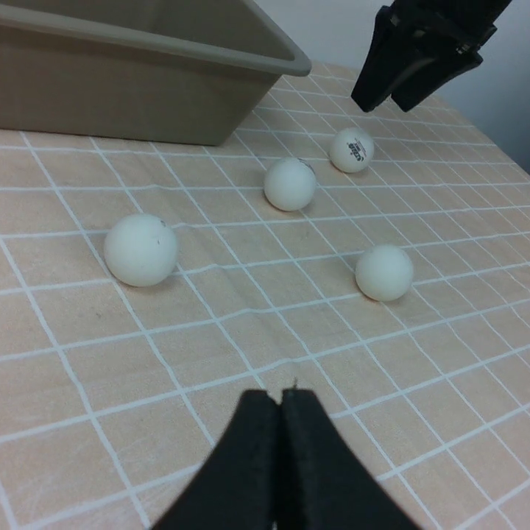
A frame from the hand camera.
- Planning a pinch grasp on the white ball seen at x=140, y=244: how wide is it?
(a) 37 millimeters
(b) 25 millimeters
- a
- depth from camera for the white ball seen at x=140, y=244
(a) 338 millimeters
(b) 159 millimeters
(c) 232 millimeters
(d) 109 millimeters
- a
